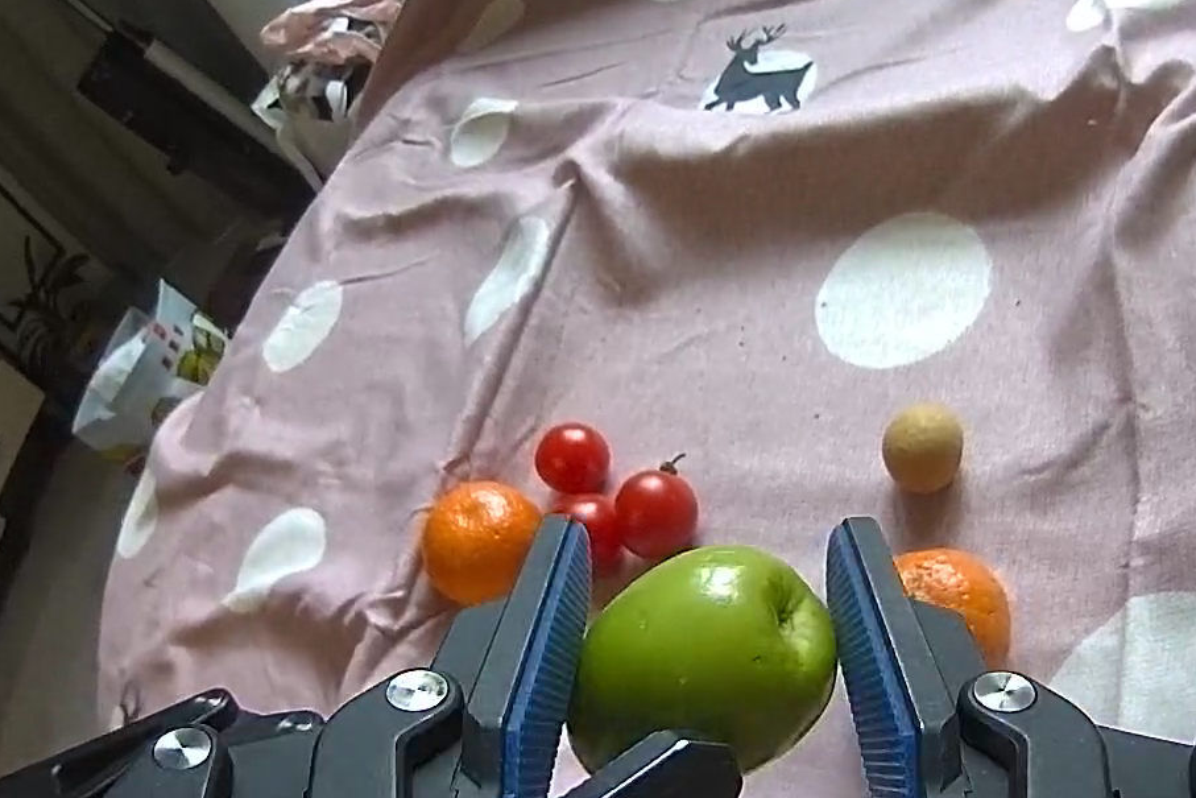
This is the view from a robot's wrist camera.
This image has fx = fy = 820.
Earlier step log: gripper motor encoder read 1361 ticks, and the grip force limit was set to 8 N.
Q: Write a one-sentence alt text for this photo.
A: A gripper reaches around a green fruit on a spotted pink cloth, with other small round produce nearby.
Q: Of the green apple at [706, 653] and the pink polka-dot cloth at [977, 20], which one is farther from the camera?
A: pink polka-dot cloth
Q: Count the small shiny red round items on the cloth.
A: Three of them
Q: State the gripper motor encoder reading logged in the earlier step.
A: 1361 ticks
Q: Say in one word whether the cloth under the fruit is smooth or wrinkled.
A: Wrinkled
Q: Can you estimate how wide the tan round fruit at [923, 443] actually is (centimetres)? Leave out the unit.
A: 2.5
